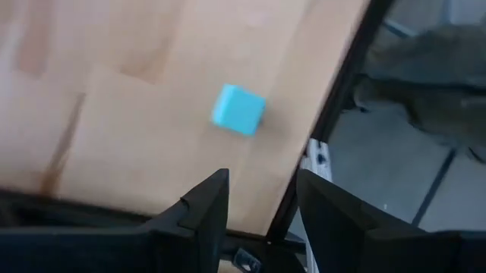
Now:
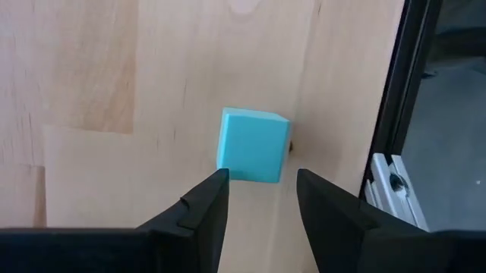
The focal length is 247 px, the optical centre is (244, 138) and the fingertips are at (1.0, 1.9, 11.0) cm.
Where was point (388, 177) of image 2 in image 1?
[317, 155]
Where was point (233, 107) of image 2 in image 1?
[231, 84]
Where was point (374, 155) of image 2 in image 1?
[311, 140]
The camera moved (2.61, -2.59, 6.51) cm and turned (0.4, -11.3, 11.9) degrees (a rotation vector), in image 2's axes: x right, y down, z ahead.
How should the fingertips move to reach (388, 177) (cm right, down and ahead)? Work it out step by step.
Same point in image 1: (317, 155)
Lens distortion: small
With the camera's turn undone = (317, 155) rotated by (-0.4, 11.3, -11.9) degrees = (376, 136)
Shift in y = 136 - 177 = -41 px
Pixels from centre = 136 - 138 = -2 px
Depth = (focal length · move down - pixels from centre · move ahead) / shift = (247 · (-2.59) - (-2) · 6.51) / (-41) = (-639.73 - (-13.02)) / (-41) = -626.71 / (-41) = 15.3 cm
Right of the camera = (x - centre x) · depth / focal length = (388 - 244) · 15.3 / 247 = 8.9 cm
Down from the camera = (y - centre y) · depth / focal length = (177 - 138) · 15.3 / 247 = 2.4 cm
Offset = (right, down, depth) - fingertips = (8.9, 2.4, 15.3) - (1.0, 1.9, 11.0) = (7.9, 0.5, 4.3) cm
Between the fingers? no
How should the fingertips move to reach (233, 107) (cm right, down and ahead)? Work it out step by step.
Same point in image 1: (231, 84)
Lens distortion: small
With the camera's turn undone = (231, 84) rotated by (-0.4, 11.3, -11.9) degrees = (269, 84)
Shift in x = 269 - 233 = 36 px
Pixels from centre = 269 - 244 = 25 px
Depth = (focal length · move right - pixels from centre · move ahead) / shift = (247 · 2.61 - 25 · 6.51) / 36 = (644.67 - 162.75) / 36 = 481.92 / 36 = 13.4 cm
Right of the camera = (x - centre x) · depth / focal length = (233 - 244) · 13.4 / 247 = -0.6 cm
Down from the camera = (y - centre y) · depth / focal length = (107 - 138) · 13.4 / 247 = -1.7 cm
Offset = (right, down, depth) - fingertips = (-0.6, -1.7, 13.4) - (1.0, 1.9, 11.0) = (-1.6, -3.6, 2.4) cm
Between the fingers? no
